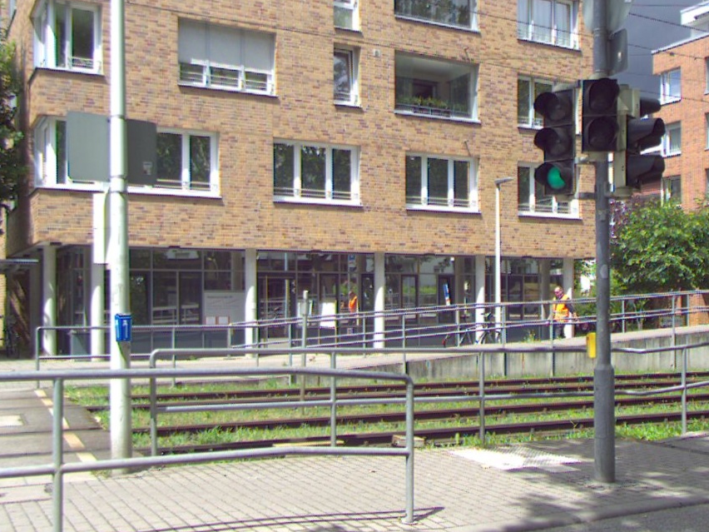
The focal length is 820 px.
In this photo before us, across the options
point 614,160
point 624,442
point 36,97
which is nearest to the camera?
point 614,160

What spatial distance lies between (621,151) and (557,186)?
0.56 m

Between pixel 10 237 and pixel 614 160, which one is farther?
pixel 10 237

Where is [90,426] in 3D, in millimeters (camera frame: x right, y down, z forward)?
(-2706, 1586, 8411)

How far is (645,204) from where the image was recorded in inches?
1167

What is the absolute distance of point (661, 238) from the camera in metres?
30.6

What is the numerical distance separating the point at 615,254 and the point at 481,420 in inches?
906

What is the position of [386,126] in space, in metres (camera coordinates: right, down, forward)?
(0.95, -3.91, 24.24)

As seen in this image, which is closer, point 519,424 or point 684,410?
point 519,424

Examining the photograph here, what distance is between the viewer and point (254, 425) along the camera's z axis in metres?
9.39

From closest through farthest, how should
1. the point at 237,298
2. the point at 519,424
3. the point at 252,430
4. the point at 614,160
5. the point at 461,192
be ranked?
the point at 614,160
the point at 252,430
the point at 519,424
the point at 237,298
the point at 461,192

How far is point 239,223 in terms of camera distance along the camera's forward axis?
21978 mm

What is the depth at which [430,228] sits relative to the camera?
24936 mm

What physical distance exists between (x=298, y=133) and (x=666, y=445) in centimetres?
1676

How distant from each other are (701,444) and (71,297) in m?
16.8

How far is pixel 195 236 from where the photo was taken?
844 inches

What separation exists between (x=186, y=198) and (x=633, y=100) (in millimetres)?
16167

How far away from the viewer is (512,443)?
7.77m

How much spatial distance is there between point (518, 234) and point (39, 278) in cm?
1472

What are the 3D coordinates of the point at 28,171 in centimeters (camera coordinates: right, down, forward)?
(-836, -231, 2128)

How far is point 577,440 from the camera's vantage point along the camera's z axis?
7.89m

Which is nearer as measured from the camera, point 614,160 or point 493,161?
point 614,160

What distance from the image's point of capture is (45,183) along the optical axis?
19712mm
